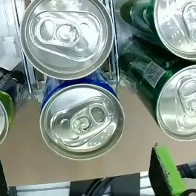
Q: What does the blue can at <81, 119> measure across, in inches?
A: 2.0 inches.
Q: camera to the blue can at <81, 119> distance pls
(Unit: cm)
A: 16.1 centimetres.
